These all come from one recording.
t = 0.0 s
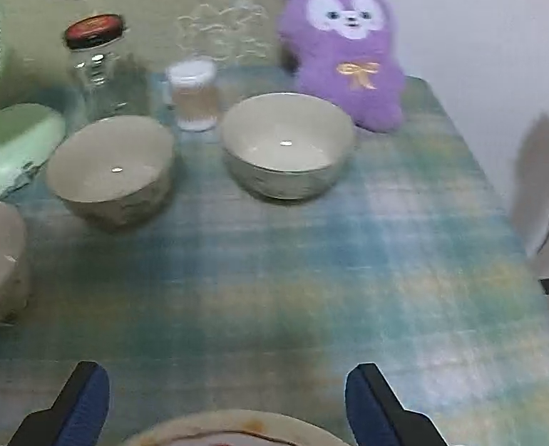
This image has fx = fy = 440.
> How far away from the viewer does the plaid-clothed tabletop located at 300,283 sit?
From the lens, the plaid-clothed tabletop located at 300,283 is about 14.3 inches away.
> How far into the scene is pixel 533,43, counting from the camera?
In this image, the depth of pixel 533,43 is roughly 22.9 inches.
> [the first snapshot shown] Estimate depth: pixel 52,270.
Judging by eye, pixel 52,270 is 14.4 inches from the camera.
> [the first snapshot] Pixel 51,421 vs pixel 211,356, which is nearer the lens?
Of pixel 51,421 and pixel 211,356, the camera is closer to pixel 51,421.
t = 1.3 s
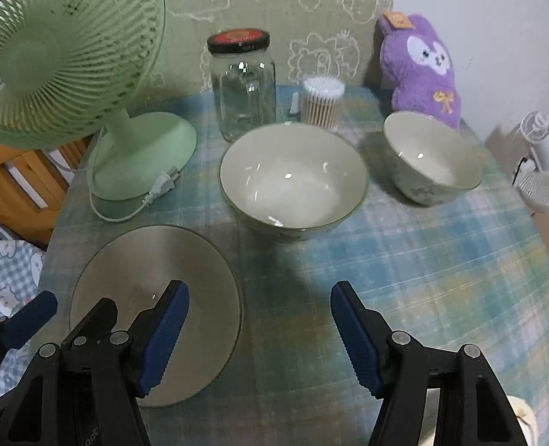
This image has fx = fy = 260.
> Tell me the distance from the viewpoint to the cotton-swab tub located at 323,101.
The depth of the cotton-swab tub located at 323,101 is 11.5 inches.
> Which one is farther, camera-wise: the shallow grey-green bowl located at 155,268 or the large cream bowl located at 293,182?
Comparing how far the shallow grey-green bowl located at 155,268 and the large cream bowl located at 293,182 are from the camera, the farther is the large cream bowl.
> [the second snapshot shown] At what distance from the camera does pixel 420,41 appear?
Measured from the camera, pixel 420,41 is 10.8 inches away.
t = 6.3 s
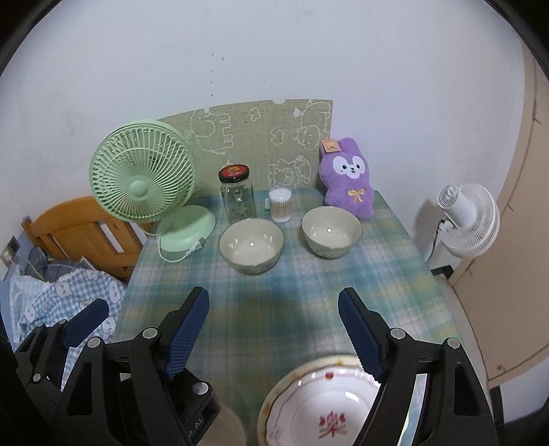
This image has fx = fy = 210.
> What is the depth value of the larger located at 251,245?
Relative to the camera, the larger located at 251,245 sits at a depth of 17.2 inches.
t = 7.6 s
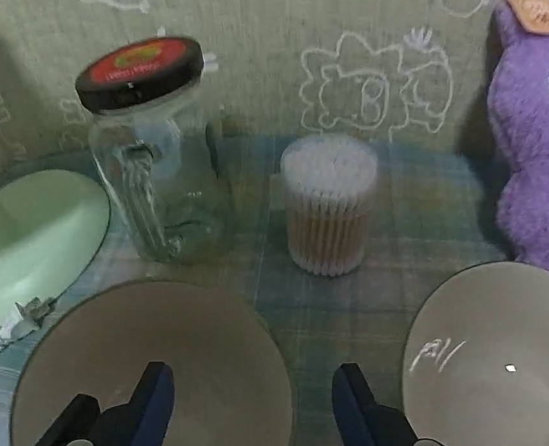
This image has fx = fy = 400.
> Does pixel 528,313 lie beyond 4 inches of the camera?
Yes
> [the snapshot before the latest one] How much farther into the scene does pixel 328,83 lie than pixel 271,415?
The camera's distance to pixel 328,83 is greater than its distance to pixel 271,415 by 8.7 inches.
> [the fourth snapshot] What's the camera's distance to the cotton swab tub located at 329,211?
The camera depth at the cotton swab tub located at 329,211 is 8.5 inches.
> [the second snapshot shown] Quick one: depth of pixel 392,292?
The distance from the camera to pixel 392,292 comes out to 8.6 inches.
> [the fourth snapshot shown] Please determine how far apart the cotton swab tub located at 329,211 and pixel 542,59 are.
The cotton swab tub located at 329,211 and pixel 542,59 are 6.7 inches apart.
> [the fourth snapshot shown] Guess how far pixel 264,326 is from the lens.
From where the picture was taken, pixel 264,326 is about 6.1 inches away.
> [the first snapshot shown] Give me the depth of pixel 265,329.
Relative to the camera, pixel 265,329 sits at a depth of 13.1 inches.
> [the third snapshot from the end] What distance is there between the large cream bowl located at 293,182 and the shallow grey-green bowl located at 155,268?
A straight line from the large cream bowl located at 293,182 to the shallow grey-green bowl located at 155,268 would be 5.9 inches long.
